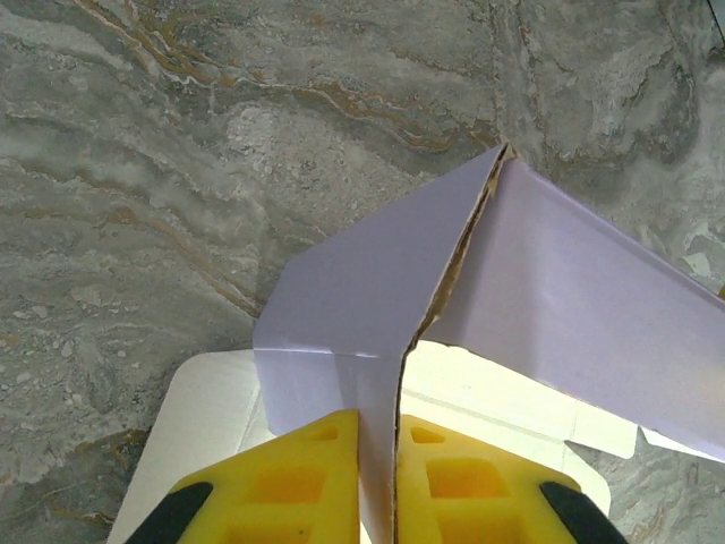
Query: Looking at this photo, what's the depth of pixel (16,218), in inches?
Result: The depth is 6.5 inches.
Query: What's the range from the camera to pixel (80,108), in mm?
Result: The depth is 178 millimeters.
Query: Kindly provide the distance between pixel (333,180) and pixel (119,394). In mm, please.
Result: Looks like 133 millimeters.
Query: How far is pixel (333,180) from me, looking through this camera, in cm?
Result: About 22.3 centimeters.
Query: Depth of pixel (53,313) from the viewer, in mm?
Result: About 165 millimeters from the camera.
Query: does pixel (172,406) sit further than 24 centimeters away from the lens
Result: Nope
